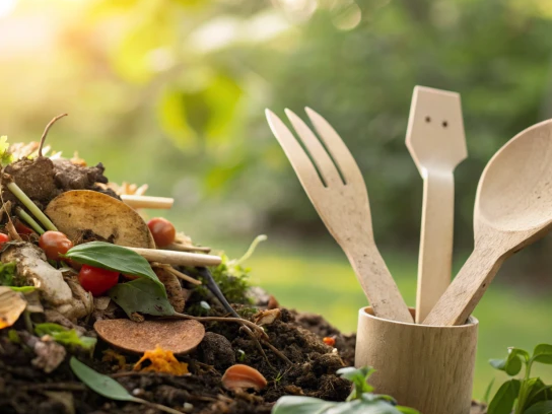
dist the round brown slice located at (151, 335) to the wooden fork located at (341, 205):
129 millimetres.
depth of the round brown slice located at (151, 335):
453 millimetres.
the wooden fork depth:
522 millimetres.
